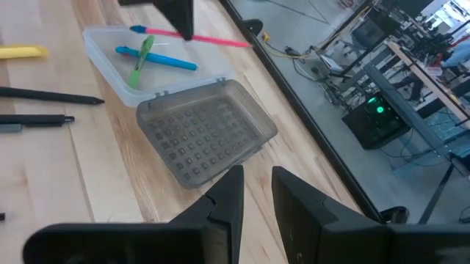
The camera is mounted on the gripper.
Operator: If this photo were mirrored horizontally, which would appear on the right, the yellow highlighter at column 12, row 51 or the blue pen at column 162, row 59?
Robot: the yellow highlighter
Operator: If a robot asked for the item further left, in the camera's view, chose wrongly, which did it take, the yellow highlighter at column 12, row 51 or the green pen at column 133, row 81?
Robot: the green pen
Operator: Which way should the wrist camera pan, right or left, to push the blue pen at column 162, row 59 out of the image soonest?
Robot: right
